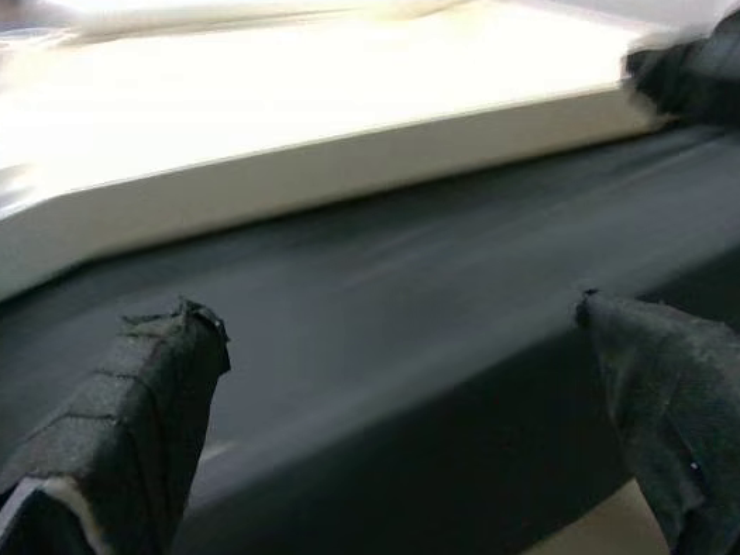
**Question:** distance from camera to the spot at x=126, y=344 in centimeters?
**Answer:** 8.0

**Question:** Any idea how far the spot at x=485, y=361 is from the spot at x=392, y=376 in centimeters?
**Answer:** 3.4

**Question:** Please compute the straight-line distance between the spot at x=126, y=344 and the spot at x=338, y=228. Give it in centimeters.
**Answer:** 20.3

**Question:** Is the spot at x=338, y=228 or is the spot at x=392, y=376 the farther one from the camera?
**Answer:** spot at x=338, y=228

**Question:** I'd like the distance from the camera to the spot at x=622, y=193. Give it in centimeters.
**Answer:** 30.5

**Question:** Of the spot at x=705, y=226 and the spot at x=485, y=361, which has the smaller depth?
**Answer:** spot at x=485, y=361

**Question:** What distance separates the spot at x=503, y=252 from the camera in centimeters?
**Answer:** 26.3

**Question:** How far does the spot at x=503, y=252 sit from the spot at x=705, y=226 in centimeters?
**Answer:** 10.2

